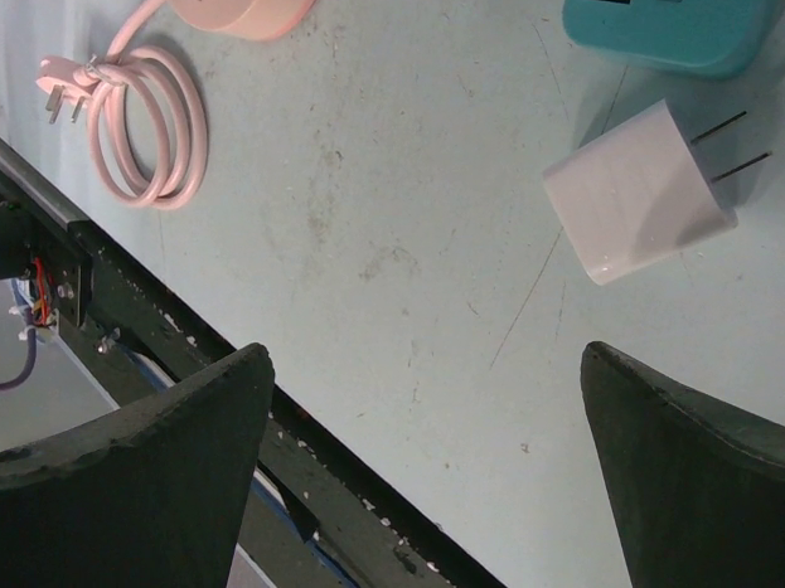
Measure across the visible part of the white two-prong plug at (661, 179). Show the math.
Real size: about 3.9 cm
Opposite edges: (631, 120), (693, 243)
Apparent size = sqrt((693 - 631)^2 + (243 - 120)^2) = 138 px
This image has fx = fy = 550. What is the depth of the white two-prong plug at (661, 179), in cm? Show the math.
Depth = focal length * real size / apparent size = 550 * 3.9 / 138 = 15.5 cm
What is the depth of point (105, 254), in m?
0.41
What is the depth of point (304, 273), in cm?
28.6
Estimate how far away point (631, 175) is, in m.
0.16
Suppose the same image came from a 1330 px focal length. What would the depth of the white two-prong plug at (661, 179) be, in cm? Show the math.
Depth = focal length * real size / apparent size = 1330 * 3.9 / 138 = 37.6 cm
